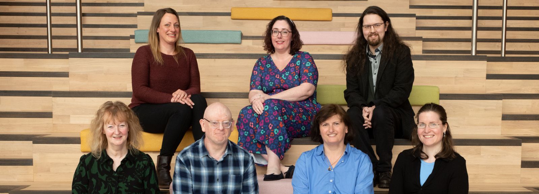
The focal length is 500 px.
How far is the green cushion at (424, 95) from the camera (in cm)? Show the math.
Opposite edges: (409, 96), (439, 96)
True span ≈ 18.8 cm
Span in pixels = 439 - 409 = 30 px
Depth = focal length · true span / span in pixels = 500 · 18.8 / 30 = 313.3 cm
